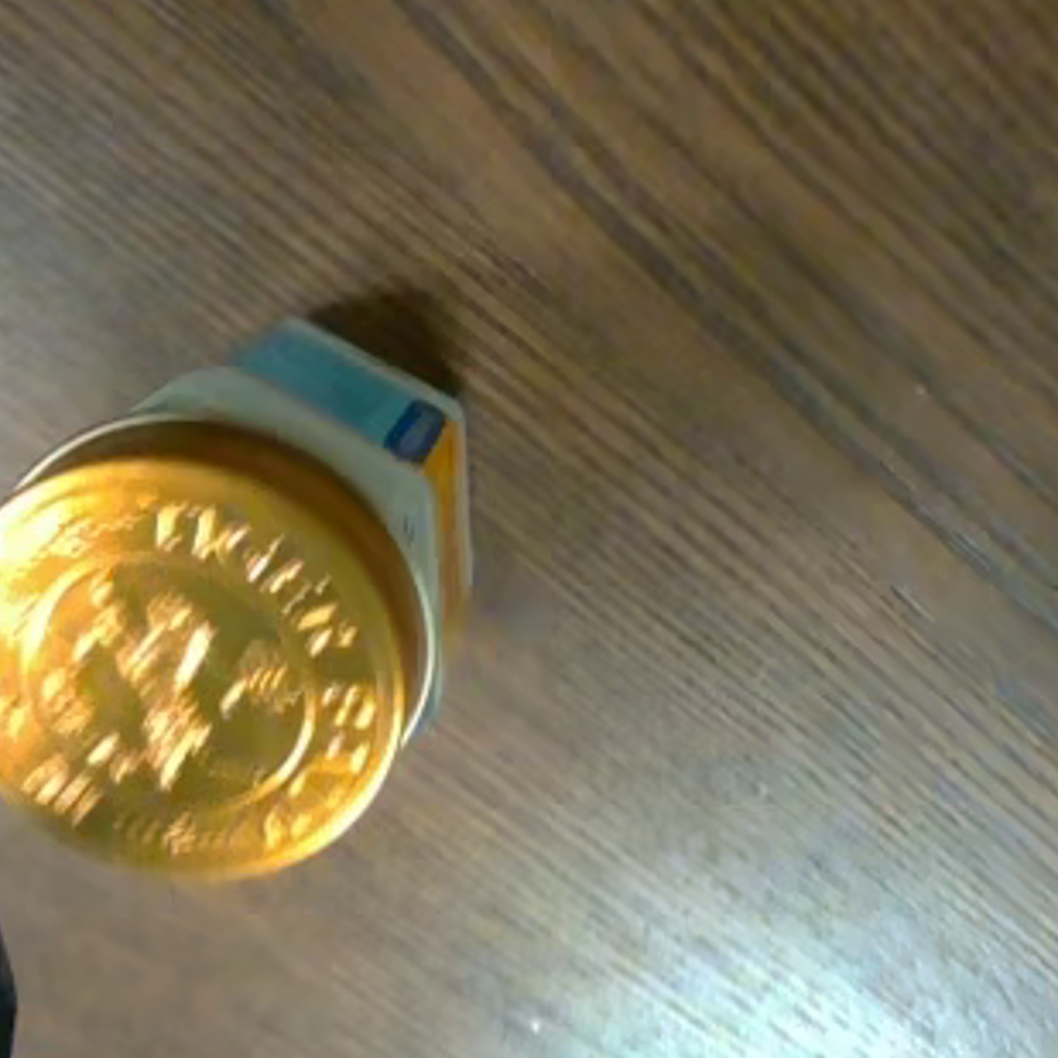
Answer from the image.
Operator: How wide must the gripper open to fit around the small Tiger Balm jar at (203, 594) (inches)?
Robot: 1.6 in
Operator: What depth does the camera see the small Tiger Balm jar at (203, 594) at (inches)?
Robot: 3.6 in
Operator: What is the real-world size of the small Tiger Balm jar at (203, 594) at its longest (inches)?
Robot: 2.3 in
